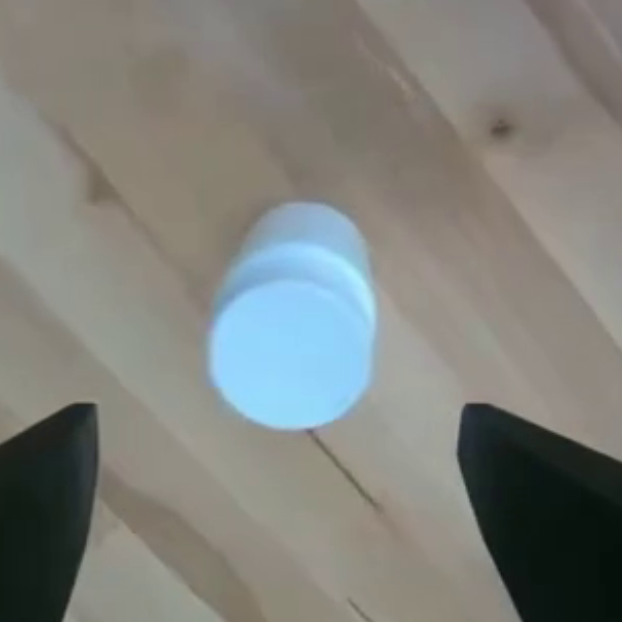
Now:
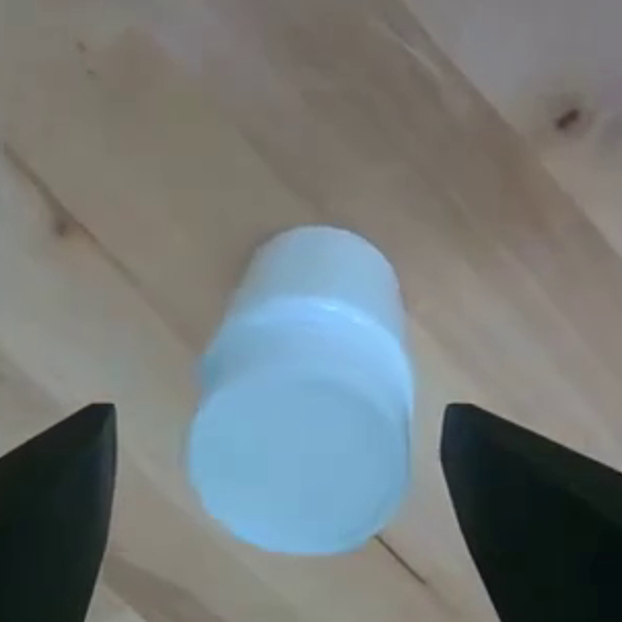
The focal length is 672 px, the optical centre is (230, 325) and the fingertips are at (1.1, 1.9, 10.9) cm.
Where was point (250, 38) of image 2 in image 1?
[257, 47]
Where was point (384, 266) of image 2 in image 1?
[357, 236]
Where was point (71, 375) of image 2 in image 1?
[95, 320]
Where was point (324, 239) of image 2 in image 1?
[309, 211]
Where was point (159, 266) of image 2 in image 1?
[176, 230]
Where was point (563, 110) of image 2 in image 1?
[496, 121]
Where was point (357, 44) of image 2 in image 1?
[342, 59]
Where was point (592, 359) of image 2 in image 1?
[514, 321]
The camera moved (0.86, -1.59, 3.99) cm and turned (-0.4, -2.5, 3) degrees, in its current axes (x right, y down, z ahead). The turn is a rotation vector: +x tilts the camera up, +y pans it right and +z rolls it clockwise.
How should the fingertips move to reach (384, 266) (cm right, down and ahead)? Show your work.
Same point in image 1: (357, 236)
Lens distortion: small
Without the rotation = (357, 236) rotated by (0.4, 2.5, -3) degrees = (383, 223)
Disparity in y = 223 - 266 = -43 px
Pixels from centre = 223 - 325 = -102 px
Depth = (focal length * move down - pixels from centre * move ahead) / disparity = (672 * (-1.59) - (-102) * 3.99) / (-43) = (-1068.48 - (-406.98)) / (-43) = -661.5 / (-43) = 15.4 cm
Right of the camera = (x - centre x) * depth / focal length = (384 - 230) * 15.4 / 672 = 3.5 cm
Down from the camera = (y - centre y) * depth / focal length = (266 - 325) * 15.4 / 672 = -1.4 cm
From the fingertips = (right, down, depth) - fingertips = (3.5, -1.4, 15.4) - (1.1, 1.9, 10.9) = (2.4, -3.3, 4.5) cm
Between the fingers? no
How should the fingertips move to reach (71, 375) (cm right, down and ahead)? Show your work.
Same point in image 1: (95, 320)
Lens distortion: small
Without the rotation = (95, 320) rotated by (0.4, 2.5, -3) degrees = (125, 322)
Disparity in x = 125 - 71 = 54 px
Pixels from centre = 125 - 230 = -105 px
Depth = (focal length * move right - pixels from centre * move ahead) / disparity = (672 * 0.86 - (-105) * 3.99) / 54 = (577.92 - (-418.95)) / 54 = 996.87 / 54 = 18.5 cm
Right of the camera = (x - centre x) * depth / focal length = (71 - 230) * 18.5 / 672 = -4.4 cm
Down from the camera = (y - centre y) * depth / focal length = (375 - 325) * 18.5 / 672 = 1.4 cm
From the fingertips = (right, down, depth) - fingertips = (-4.4, 1.4, 18.5) - (1.1, 1.9, 10.9) = (-5.5, -0.5, 7.6) cm
Between the fingers? no
